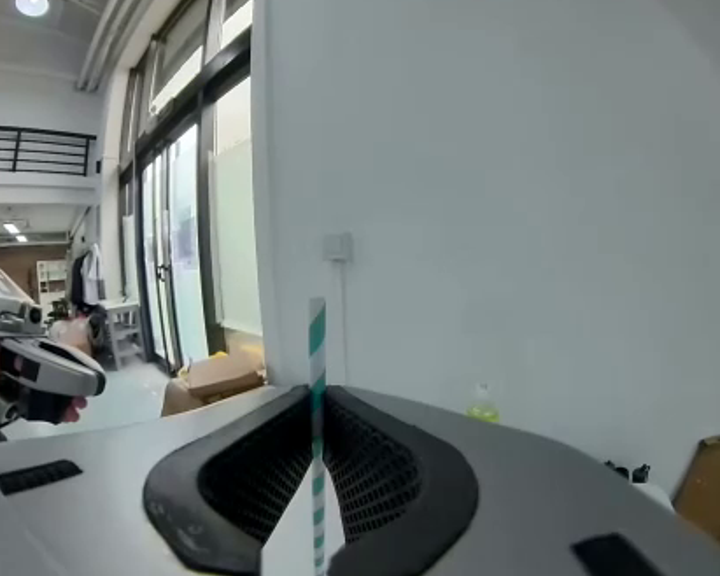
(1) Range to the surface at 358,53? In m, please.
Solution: approximately 0.650 m
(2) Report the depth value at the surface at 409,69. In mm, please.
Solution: approximately 594 mm
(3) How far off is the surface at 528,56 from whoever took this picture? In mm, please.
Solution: approximately 455 mm
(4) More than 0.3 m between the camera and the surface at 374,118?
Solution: yep
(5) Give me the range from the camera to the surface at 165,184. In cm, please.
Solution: approximately 184.3 cm
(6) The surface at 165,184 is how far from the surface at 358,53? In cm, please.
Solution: approximately 210.2 cm
